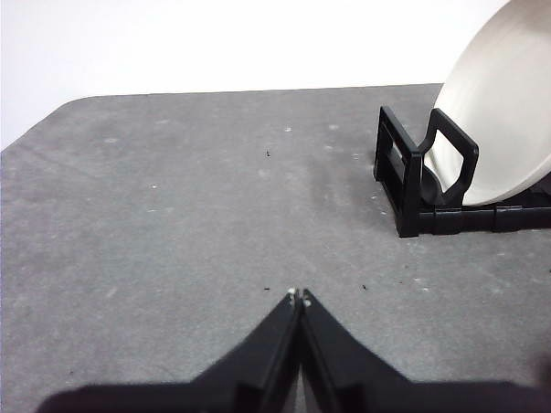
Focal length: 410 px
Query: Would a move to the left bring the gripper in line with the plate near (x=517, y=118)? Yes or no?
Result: no
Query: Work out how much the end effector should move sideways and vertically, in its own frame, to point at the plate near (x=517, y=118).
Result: Go 7.5 inches right and 1.1 inches up.
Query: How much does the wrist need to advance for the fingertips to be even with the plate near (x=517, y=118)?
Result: 10.2 inches in the pointing direction.
